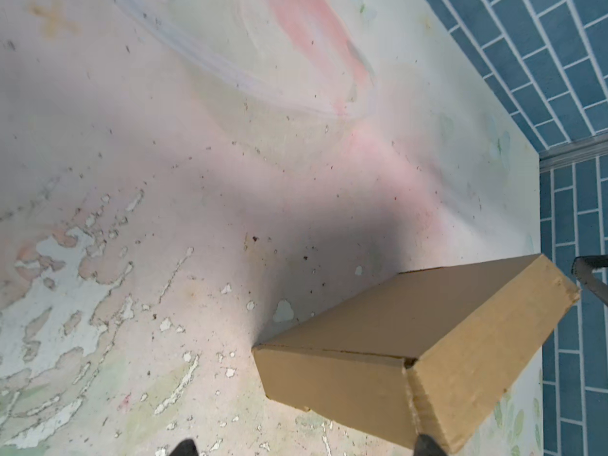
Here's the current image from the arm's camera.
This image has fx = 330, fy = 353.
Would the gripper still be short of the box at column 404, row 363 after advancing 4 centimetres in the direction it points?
Yes
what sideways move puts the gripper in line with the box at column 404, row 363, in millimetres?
From here, 47 millimetres right.
